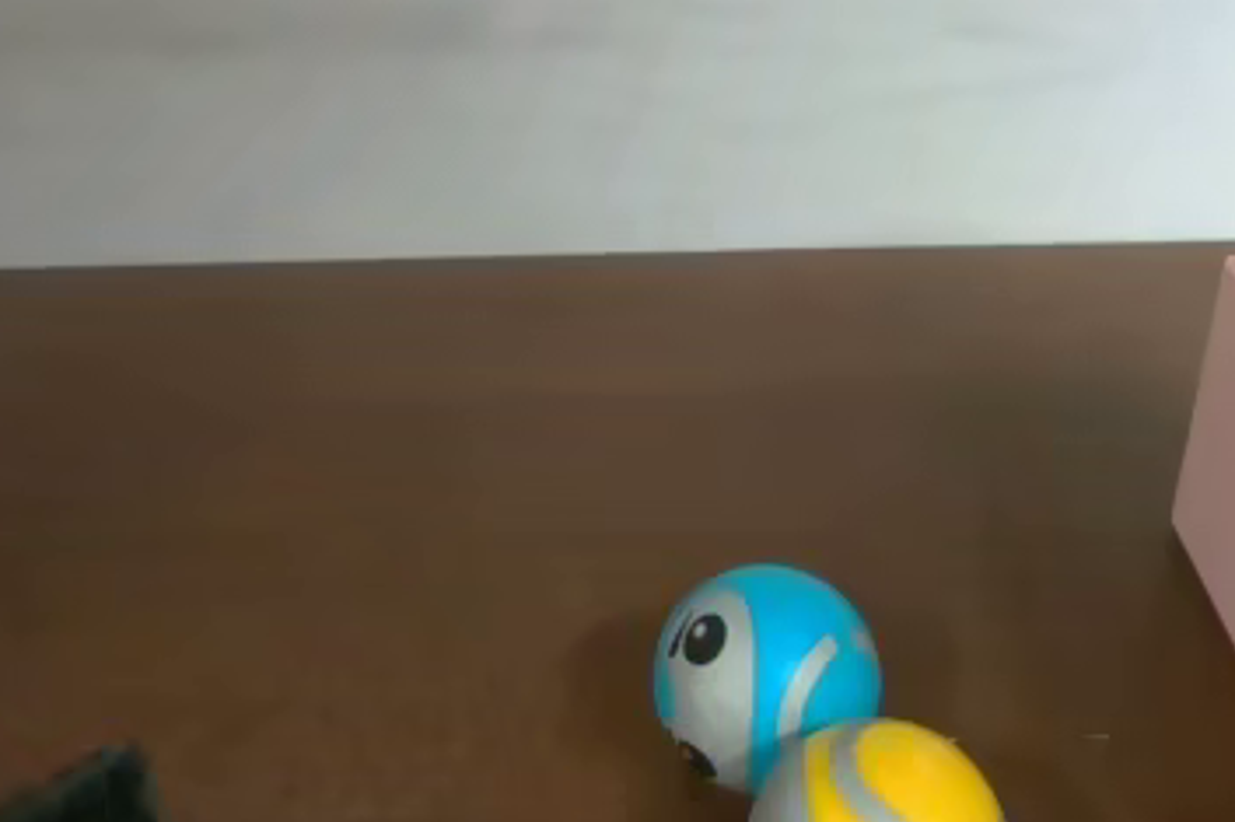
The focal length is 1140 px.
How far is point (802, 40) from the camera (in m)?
0.574
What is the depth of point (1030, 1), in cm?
56.4
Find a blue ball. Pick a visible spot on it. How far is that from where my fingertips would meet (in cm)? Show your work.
Where the fingertips would meet: pixel (710, 800), depth ≈ 9.5 cm
Blue ball: pixel (767, 662), depth ≈ 27.7 cm
Ahead = object depth - fingertip depth = 27.7 - 9.5 = 18.2 cm
Right of the fingertips ≈ 1.2 cm
Down from the fingertips ≈ 3.1 cm
Distance = sqrt(ahead^2 + right^2 + down^2) = sqrt(18.2^2 + 1.2^2 + 3.1^2) = 18.5 cm
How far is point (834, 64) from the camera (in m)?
0.580
